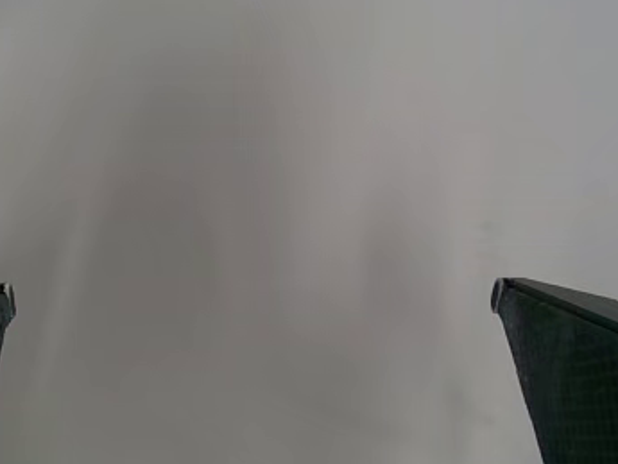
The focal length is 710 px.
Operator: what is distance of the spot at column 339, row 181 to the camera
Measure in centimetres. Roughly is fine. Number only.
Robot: 18
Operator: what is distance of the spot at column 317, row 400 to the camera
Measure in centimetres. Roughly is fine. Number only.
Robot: 14
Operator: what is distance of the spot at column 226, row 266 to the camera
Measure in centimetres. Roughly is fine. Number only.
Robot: 16
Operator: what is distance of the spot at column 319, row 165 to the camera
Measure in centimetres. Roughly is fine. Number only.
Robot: 18
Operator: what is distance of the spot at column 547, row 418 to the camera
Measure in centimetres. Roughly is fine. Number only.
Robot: 9
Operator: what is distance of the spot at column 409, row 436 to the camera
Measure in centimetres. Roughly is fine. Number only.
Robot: 14
